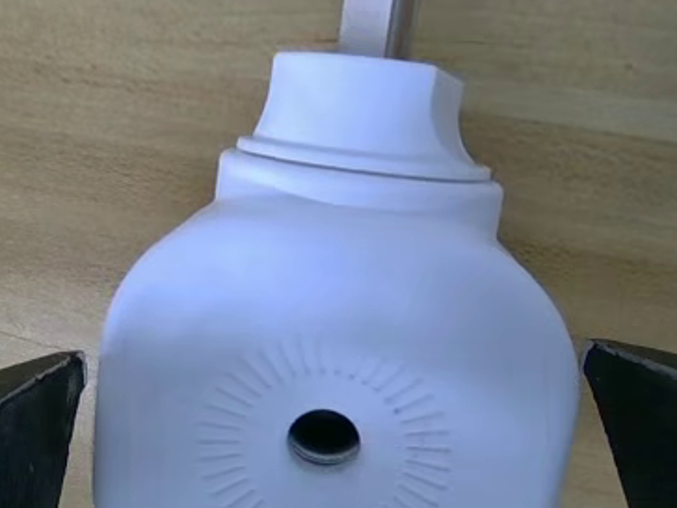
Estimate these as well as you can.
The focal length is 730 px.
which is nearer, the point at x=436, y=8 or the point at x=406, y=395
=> point at x=406, y=395
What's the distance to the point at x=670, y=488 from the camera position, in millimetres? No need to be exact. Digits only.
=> 83
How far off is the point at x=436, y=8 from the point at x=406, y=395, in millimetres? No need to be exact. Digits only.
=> 57
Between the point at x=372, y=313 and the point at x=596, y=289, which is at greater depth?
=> point at x=596, y=289
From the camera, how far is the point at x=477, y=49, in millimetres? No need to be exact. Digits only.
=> 107
